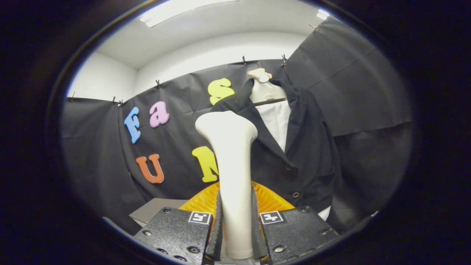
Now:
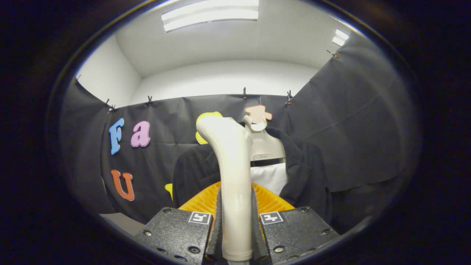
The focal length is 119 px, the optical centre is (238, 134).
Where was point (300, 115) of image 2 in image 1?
[296, 73]
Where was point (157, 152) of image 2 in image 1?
[178, 123]
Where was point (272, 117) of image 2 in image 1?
[272, 76]
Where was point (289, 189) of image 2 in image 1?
[293, 116]
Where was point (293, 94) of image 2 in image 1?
[287, 57]
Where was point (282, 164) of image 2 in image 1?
[285, 101]
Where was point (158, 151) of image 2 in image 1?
[179, 122]
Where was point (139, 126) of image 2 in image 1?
[154, 107]
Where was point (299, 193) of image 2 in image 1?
[301, 120]
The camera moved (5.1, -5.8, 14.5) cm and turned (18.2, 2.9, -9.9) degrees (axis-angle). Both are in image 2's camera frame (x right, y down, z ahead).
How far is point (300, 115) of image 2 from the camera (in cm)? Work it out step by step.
Match in image 1: (296, 73)
Lens distortion: too large to triangulate
Depth by eye ≈ 70.7 cm
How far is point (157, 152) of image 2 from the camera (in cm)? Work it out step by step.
Match in image 1: (178, 123)
Lens distortion: too large to triangulate
Depth by eye ≈ 64.2 cm
